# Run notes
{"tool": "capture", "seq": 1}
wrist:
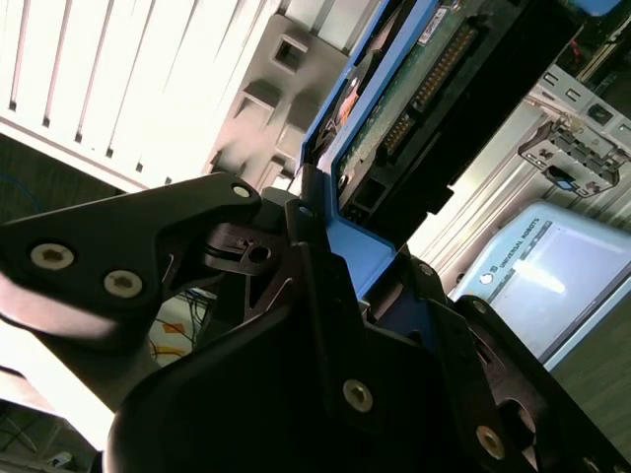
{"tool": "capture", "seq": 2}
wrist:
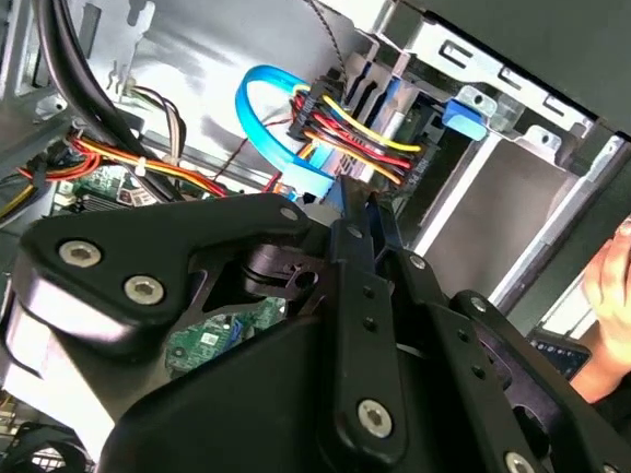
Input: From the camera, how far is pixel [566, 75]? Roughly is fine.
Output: 15 centimetres
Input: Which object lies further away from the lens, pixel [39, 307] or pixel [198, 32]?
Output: pixel [198, 32]
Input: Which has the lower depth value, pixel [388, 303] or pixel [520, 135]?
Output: pixel [388, 303]
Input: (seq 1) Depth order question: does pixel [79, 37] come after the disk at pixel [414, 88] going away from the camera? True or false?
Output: true
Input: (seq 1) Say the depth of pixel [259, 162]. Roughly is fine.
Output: 48 centimetres
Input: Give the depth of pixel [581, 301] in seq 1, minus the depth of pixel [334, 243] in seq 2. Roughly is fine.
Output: 45 centimetres
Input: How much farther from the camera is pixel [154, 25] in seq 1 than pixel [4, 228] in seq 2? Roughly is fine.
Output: 9 centimetres
